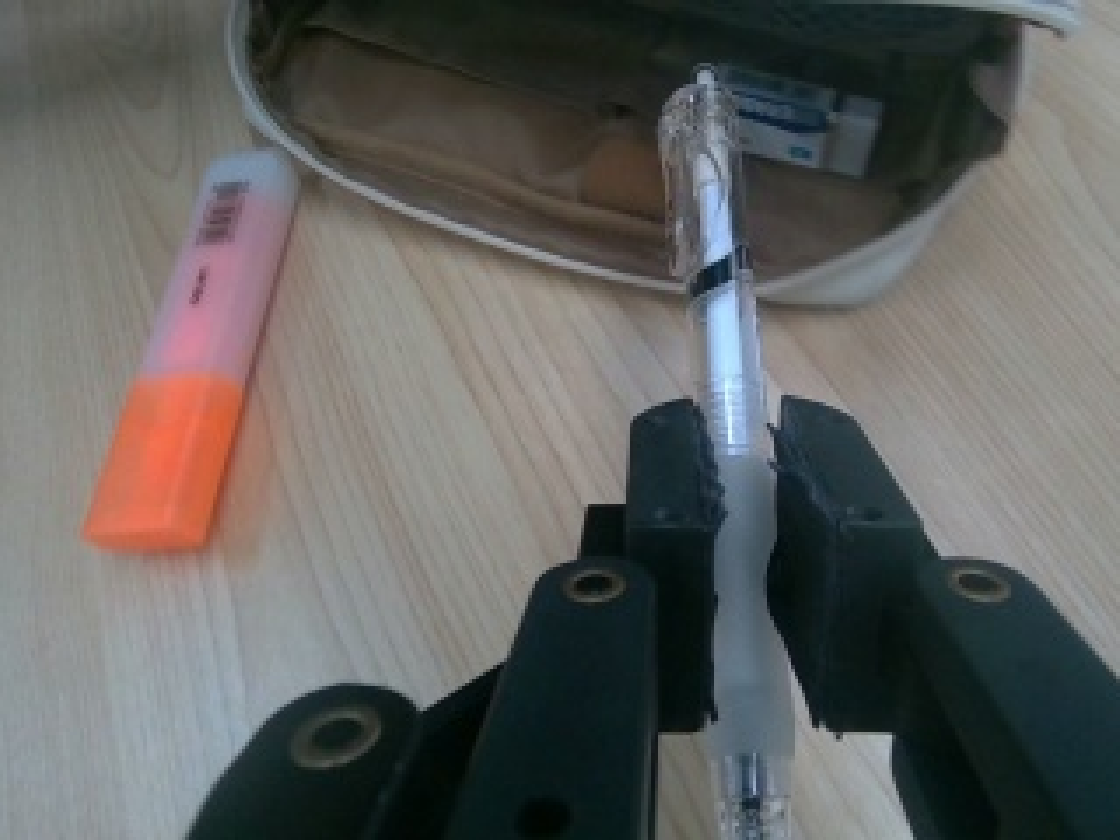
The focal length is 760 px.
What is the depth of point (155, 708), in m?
0.157
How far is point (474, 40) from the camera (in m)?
0.232
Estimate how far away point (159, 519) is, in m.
0.161
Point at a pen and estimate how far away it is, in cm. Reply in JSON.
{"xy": [750, 733], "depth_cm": 8.6}
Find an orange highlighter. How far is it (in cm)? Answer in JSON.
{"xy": [155, 502], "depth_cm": 16.2}
